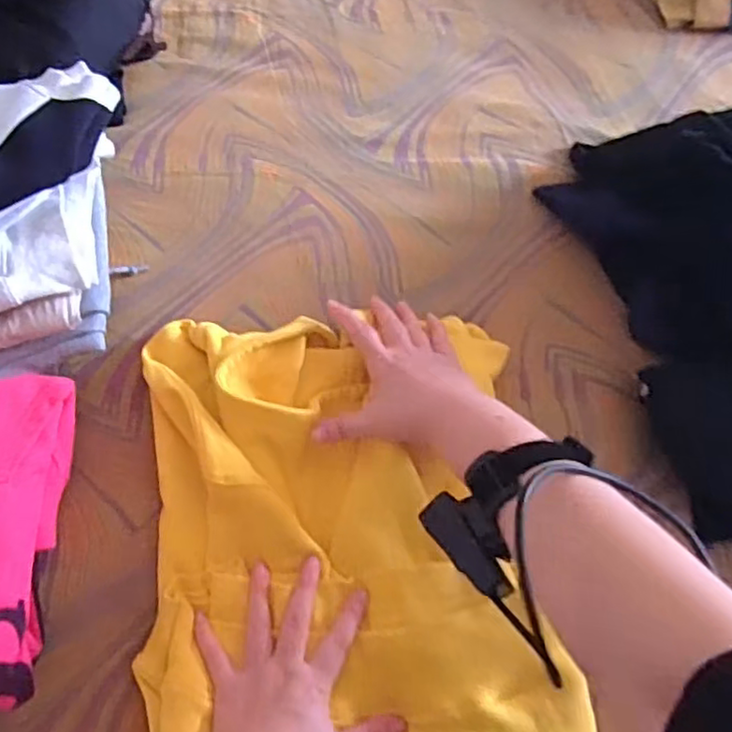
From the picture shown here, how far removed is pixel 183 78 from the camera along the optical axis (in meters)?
0.773

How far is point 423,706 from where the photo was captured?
477 mm

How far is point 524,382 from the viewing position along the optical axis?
25.89 inches

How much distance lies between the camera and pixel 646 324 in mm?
674

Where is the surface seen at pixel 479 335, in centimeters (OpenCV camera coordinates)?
(9.9, -3.2, 62.8)

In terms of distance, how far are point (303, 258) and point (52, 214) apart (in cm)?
26.2

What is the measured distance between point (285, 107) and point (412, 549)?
0.548 metres

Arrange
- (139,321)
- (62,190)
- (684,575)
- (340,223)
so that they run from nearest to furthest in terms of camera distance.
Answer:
(684,575)
(62,190)
(139,321)
(340,223)

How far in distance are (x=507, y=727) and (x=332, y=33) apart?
81.6 cm

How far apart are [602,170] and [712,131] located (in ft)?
0.348

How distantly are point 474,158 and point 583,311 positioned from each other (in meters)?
0.225

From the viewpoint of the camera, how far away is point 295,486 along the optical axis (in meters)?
0.560

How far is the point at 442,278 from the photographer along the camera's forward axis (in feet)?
2.306

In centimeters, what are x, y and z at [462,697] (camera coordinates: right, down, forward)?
(5.8, 22.0, 47.5)

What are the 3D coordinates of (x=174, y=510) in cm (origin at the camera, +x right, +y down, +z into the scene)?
(-16.2, 11.9, 52.8)

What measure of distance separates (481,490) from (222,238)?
1.280ft

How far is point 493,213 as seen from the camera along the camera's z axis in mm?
751

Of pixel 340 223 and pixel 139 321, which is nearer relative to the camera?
pixel 139 321

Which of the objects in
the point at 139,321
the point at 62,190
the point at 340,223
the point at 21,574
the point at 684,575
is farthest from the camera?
the point at 340,223

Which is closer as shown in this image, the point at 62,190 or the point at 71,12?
the point at 62,190

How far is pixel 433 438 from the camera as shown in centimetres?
48.9

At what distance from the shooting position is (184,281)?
0.642 meters

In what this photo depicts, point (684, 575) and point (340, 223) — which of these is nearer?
point (684, 575)
